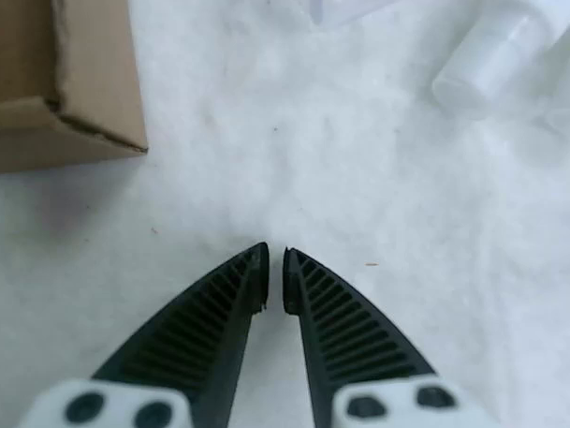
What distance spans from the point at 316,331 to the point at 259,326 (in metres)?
0.071

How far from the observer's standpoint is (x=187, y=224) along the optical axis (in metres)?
0.168

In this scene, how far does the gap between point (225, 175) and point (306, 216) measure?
0.121 ft

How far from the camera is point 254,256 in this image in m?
0.133

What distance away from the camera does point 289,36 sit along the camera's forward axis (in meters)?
0.172

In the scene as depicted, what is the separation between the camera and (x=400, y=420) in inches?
2.83

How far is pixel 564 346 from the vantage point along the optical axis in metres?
0.175

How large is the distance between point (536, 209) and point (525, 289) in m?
0.034

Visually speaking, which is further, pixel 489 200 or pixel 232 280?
pixel 489 200

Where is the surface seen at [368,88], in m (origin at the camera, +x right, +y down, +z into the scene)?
(0.034, -0.052, 0.174)

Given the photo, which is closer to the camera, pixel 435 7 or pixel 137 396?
pixel 137 396

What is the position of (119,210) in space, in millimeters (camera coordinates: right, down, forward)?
(-65, -1, 167)

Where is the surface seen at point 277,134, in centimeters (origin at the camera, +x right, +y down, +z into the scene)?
(-0.3, -3.3, 17.3)

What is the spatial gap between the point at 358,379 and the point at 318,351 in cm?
1.1

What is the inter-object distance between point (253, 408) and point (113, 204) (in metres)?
0.097

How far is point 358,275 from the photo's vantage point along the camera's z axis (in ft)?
0.563

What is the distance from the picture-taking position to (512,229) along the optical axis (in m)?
0.176

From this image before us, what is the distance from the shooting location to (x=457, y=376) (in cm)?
17.2

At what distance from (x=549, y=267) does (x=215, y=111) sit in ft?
0.504

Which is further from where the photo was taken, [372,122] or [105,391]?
[372,122]

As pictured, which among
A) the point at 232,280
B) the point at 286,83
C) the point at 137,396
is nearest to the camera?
the point at 137,396

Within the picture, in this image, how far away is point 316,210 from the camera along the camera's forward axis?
17.3 cm

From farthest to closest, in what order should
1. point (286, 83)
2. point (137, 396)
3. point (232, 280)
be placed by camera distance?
point (286, 83)
point (232, 280)
point (137, 396)
